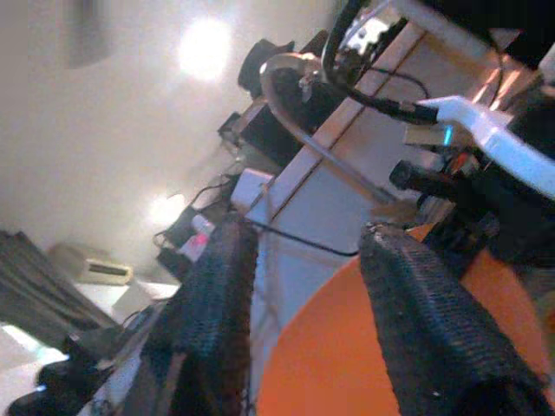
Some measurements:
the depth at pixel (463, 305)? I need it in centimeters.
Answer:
6.3 cm
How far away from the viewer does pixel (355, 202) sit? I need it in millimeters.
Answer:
616 mm
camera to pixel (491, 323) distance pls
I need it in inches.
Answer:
2.4 in
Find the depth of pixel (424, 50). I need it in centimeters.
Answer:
60.6 cm
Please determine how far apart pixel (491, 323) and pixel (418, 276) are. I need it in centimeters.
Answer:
1.5 cm
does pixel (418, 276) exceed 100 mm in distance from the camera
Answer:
No
